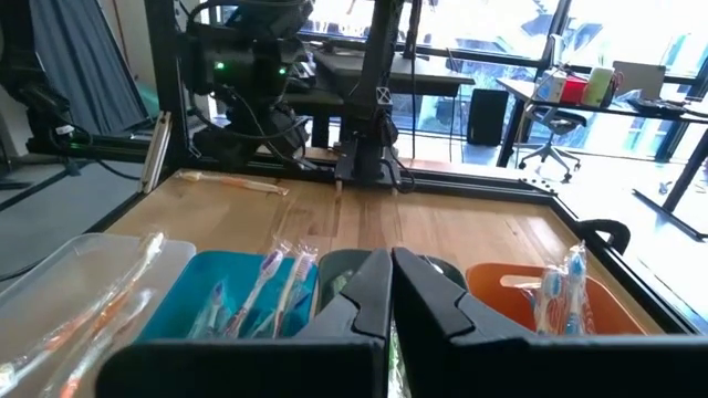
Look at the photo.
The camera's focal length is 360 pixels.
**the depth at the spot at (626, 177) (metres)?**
3.393 metres.

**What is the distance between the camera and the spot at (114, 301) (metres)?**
0.316 metres.

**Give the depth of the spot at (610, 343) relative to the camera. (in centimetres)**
3.4 centimetres.

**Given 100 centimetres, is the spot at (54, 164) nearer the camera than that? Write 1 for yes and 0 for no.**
0

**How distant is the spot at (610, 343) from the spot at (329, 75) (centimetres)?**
115.9 centimetres.

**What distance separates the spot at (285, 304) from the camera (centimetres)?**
33.4 centimetres.

